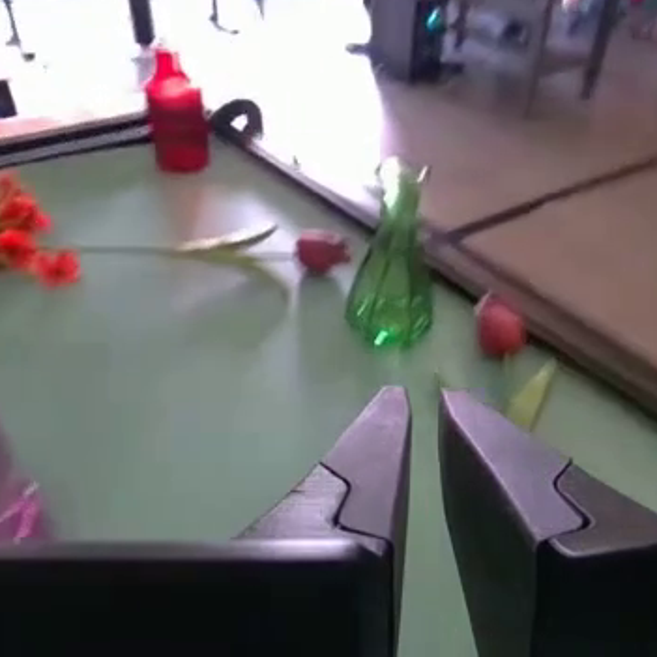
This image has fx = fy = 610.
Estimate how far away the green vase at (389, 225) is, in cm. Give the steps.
Real size ≈ 12.9 cm
Endpoints: (389, 160), (389, 345)
Size in the image = 345 - 160 = 185 px
Distance from the camera = focal length · real size / size in the image = 610 · 12.9 / 185 = 42.5 cm
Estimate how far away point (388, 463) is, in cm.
7.4
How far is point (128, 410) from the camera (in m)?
0.377
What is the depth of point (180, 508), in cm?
32.4
